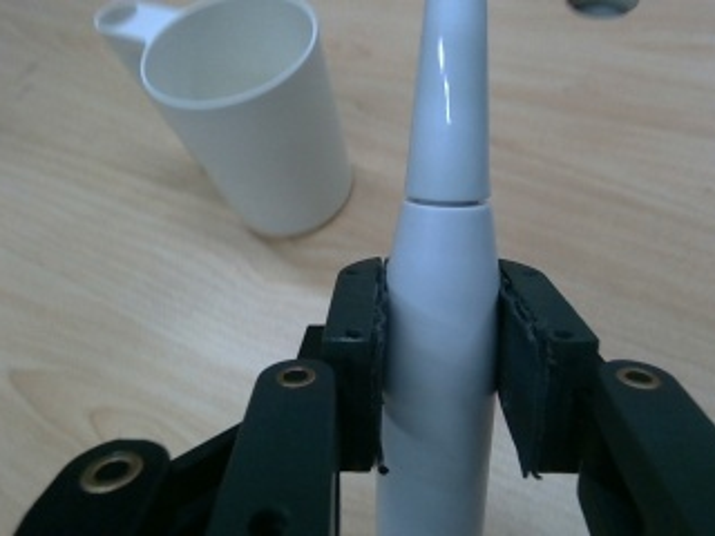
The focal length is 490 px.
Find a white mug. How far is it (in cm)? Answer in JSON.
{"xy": [222, 59], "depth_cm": 23.2}
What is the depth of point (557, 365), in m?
0.073
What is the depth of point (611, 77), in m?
0.297
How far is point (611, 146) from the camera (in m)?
0.270
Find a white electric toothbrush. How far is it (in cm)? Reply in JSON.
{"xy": [443, 278], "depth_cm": 8.7}
